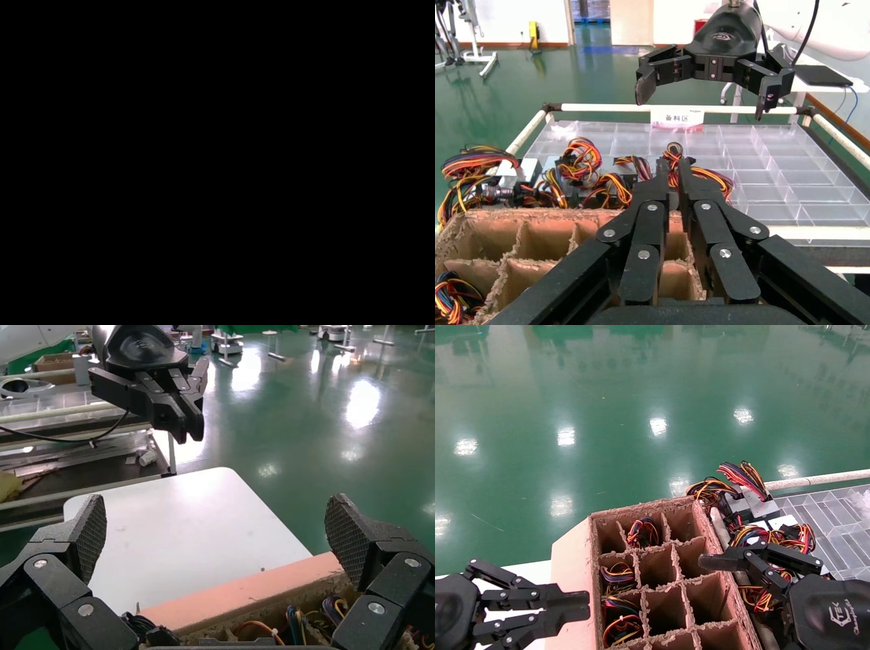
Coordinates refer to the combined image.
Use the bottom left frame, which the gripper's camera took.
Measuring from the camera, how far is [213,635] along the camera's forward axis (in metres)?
0.399

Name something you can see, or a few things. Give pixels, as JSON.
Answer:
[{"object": "white table", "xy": [186, 521]}]

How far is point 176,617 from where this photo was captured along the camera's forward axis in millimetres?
414

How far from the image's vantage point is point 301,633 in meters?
0.409

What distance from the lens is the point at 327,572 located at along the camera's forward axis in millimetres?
467

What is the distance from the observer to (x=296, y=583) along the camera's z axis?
450 mm

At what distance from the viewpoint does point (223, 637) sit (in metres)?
0.406
